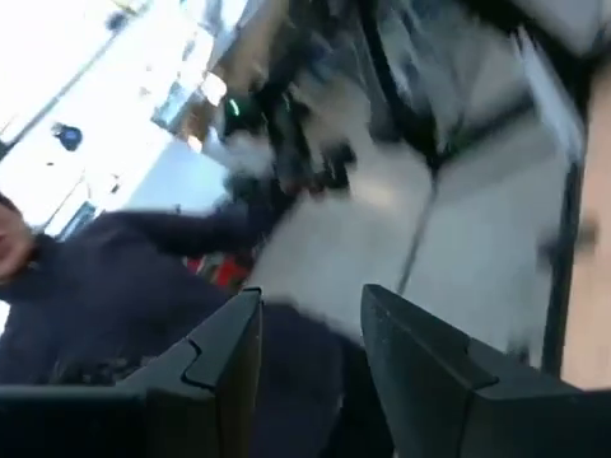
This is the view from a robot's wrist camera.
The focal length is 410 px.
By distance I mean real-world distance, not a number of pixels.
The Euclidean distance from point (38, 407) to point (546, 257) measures 0.505 metres.
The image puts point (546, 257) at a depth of 0.455 metres.
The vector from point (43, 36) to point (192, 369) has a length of 3.383 metres.
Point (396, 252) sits 2.347 metres from the camera.
